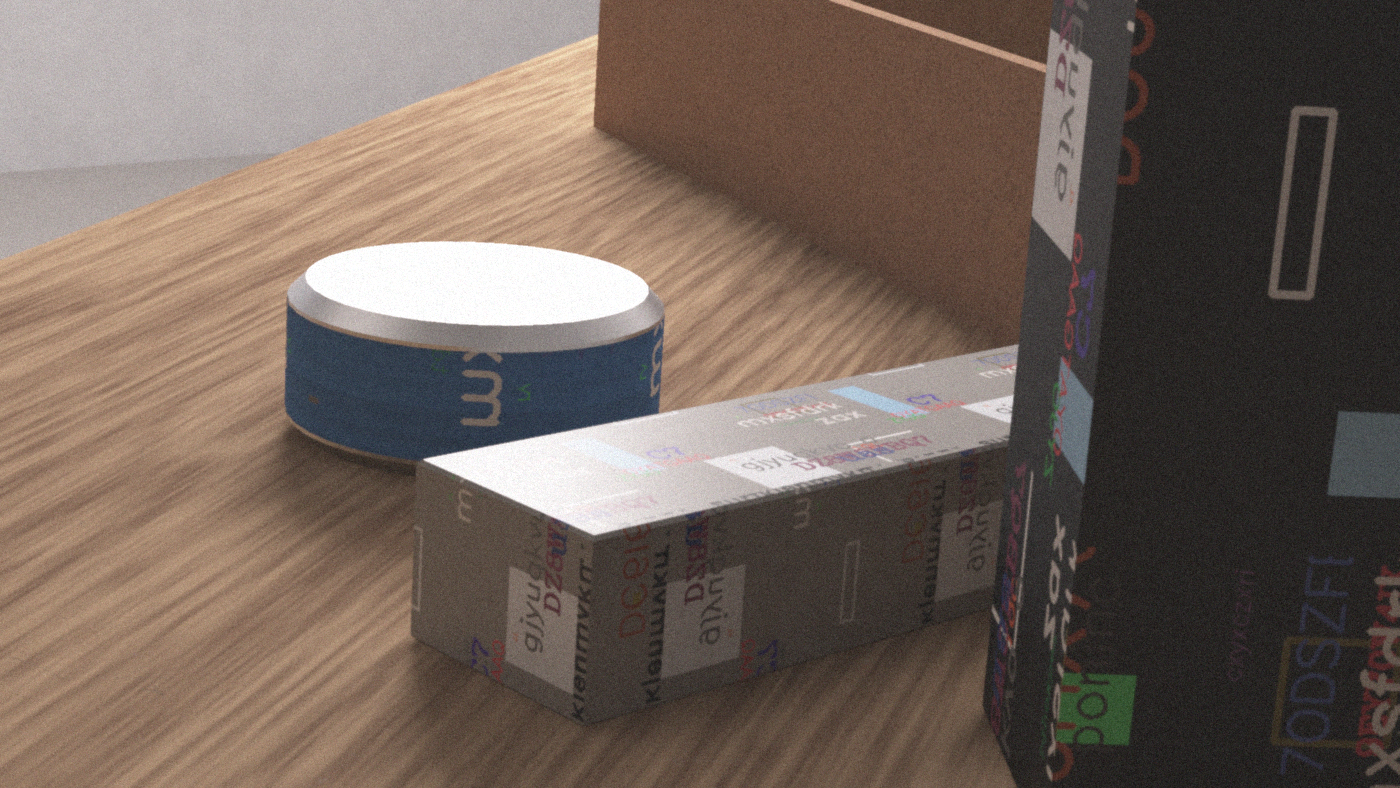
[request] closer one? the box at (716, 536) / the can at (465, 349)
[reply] the box
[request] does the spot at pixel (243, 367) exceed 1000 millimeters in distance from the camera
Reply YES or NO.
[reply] NO
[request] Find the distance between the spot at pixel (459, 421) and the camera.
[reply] 553 millimeters
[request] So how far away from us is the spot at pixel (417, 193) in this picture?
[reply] 844 millimeters
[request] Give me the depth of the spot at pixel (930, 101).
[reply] 737 millimeters
